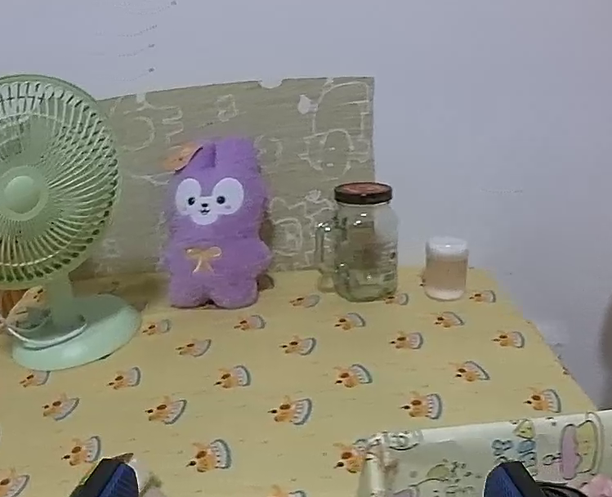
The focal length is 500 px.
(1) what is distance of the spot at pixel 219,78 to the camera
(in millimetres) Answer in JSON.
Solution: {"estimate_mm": 674}
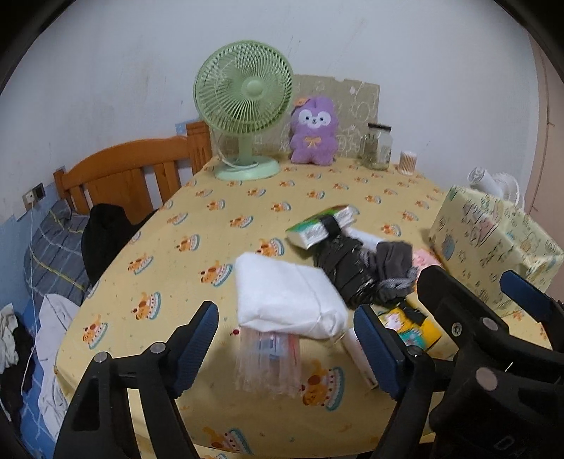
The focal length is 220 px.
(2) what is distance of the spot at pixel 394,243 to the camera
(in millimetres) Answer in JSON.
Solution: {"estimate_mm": 192}
